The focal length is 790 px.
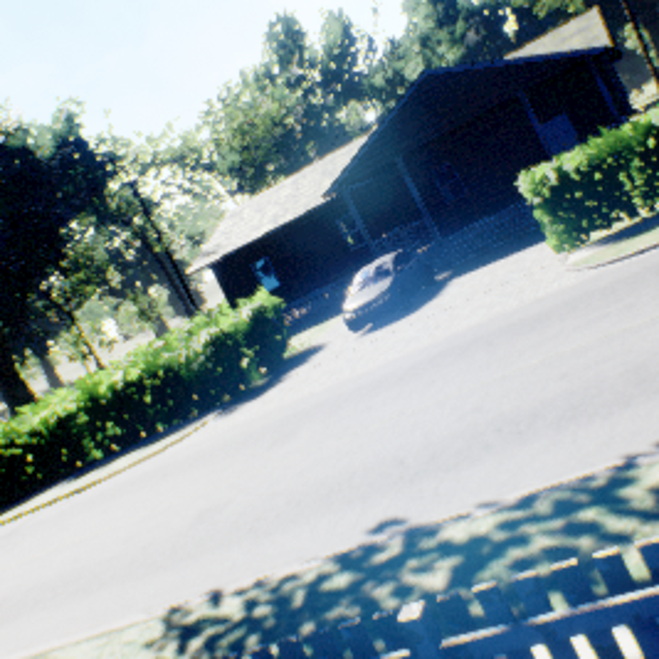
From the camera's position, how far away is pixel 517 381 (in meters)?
11.2

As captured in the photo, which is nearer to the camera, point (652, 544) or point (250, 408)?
point (652, 544)

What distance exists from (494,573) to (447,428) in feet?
14.8

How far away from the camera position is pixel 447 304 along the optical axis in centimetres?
2085

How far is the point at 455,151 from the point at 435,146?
0.88 metres

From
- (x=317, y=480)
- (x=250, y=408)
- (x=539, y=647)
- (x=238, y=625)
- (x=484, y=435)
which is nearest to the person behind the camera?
(x=539, y=647)

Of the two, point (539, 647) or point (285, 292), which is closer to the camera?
point (539, 647)

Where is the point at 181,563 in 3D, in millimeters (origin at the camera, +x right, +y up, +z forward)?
(-1968, -3106, 11233)

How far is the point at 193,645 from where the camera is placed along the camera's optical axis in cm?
812

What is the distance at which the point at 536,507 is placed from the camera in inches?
278

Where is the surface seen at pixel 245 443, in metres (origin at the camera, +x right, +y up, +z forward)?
(-1.68, -2.26, 16.77)

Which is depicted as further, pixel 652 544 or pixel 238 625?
pixel 238 625

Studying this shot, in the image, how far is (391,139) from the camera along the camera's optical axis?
28280 mm

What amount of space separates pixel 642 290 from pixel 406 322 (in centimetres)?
970

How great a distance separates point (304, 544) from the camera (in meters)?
9.52

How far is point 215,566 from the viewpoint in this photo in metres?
10.4

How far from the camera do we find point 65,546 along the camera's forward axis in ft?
52.7

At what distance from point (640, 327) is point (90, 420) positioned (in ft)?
63.0

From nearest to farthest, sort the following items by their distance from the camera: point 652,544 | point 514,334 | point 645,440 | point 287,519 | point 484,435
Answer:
point 652,544 → point 645,440 → point 484,435 → point 287,519 → point 514,334

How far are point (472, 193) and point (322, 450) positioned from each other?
22.0 m

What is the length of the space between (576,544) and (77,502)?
16.6 meters

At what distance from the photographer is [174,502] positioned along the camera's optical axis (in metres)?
15.0

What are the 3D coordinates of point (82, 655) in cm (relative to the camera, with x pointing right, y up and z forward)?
(-273, -359, 948)
